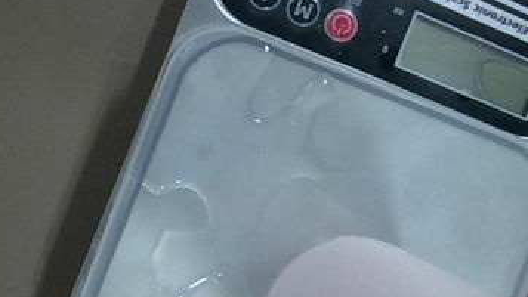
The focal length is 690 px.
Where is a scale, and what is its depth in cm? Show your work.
Pixel: (363, 83)
Opposite edges: (135, 141), (523, 294)
Size in pixels = √((523 − 135)² + (294 − 141)²) = 417 px
Real size ≈ 14.3 cm
Depth = focal length × real size / size in pixels = 690 × 14.3 / 417 = 23.7 cm
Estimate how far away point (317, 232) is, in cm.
22.6
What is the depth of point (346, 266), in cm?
20.2
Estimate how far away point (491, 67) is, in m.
0.25
